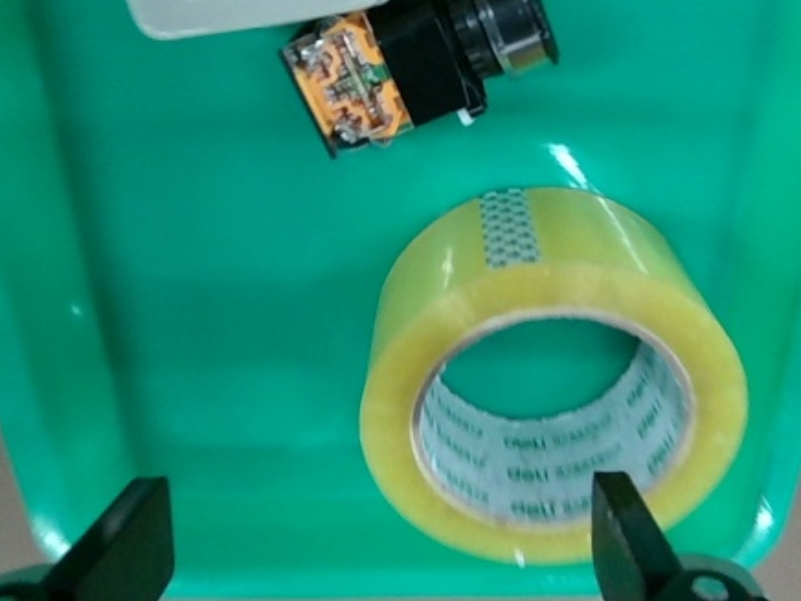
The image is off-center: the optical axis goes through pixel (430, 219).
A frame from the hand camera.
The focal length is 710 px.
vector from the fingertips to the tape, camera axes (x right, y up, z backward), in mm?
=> (32, -26, -70)
